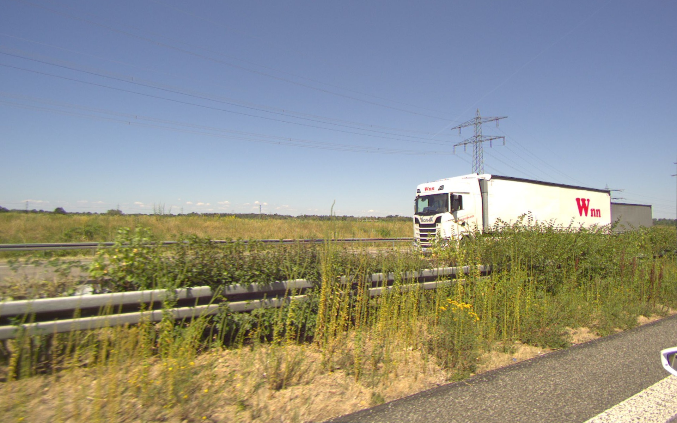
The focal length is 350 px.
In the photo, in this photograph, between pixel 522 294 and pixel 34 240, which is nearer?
pixel 522 294

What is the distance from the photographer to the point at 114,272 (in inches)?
137

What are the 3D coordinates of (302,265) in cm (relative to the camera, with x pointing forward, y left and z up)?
(424, 47, -61)

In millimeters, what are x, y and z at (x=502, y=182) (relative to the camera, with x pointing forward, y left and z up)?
(18682, -8708, 1664)

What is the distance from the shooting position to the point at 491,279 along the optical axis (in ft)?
18.2

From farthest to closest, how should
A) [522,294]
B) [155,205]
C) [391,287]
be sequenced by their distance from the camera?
[155,205], [522,294], [391,287]

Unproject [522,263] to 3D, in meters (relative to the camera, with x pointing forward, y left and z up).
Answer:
(5.84, -3.06, -0.80)

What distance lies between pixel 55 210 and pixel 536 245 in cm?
2751

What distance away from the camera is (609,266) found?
6.64m

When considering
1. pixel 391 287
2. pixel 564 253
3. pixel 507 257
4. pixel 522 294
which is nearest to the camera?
pixel 391 287

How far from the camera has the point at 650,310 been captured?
575 cm

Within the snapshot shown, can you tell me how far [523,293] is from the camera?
5.11 m

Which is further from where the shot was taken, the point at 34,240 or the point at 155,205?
the point at 155,205

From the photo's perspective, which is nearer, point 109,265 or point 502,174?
point 109,265

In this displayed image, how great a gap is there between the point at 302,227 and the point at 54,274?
25327 millimetres

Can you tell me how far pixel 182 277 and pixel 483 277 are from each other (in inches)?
170

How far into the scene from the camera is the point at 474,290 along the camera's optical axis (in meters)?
4.98

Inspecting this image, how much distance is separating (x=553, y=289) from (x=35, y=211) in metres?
27.9

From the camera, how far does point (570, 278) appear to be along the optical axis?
20.1 feet

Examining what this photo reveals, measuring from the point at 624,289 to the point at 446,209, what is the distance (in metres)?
12.3

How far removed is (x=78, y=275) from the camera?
3.43 meters

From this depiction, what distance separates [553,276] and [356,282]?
156 inches

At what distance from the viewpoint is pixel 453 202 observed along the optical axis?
63.0ft
